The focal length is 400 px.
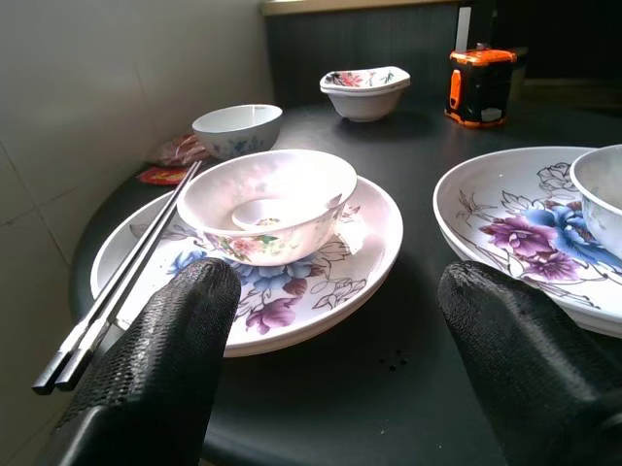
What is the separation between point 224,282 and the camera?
9.2 centimetres

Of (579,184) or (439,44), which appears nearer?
(579,184)

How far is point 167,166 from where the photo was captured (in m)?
0.502

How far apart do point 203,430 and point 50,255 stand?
1.496 feet

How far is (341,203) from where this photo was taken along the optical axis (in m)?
0.256

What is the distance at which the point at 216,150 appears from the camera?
461 millimetres

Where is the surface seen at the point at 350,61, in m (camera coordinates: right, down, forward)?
(0.066, -0.322, 0.742)

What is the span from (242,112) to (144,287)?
31.5 centimetres

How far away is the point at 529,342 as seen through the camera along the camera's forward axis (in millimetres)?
68

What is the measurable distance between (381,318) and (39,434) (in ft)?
1.528

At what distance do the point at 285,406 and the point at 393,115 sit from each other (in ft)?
1.666

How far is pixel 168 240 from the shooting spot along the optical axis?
32.5 centimetres

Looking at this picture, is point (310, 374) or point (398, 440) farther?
point (310, 374)

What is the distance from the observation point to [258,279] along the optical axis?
0.283 meters

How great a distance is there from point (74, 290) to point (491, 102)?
51.3 cm

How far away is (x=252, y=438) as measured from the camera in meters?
0.193

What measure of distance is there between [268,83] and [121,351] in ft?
2.707

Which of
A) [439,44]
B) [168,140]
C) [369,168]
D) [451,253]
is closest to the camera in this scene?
[451,253]

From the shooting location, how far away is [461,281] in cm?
9.3

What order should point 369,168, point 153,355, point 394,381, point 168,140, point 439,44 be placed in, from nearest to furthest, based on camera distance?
point 153,355 → point 394,381 → point 369,168 → point 168,140 → point 439,44

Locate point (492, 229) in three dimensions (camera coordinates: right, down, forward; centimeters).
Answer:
(13.7, -0.3, 30.6)

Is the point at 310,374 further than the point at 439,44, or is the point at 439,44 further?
the point at 439,44

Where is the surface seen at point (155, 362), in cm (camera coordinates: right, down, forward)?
(-2.5, 2.1, 6.3)
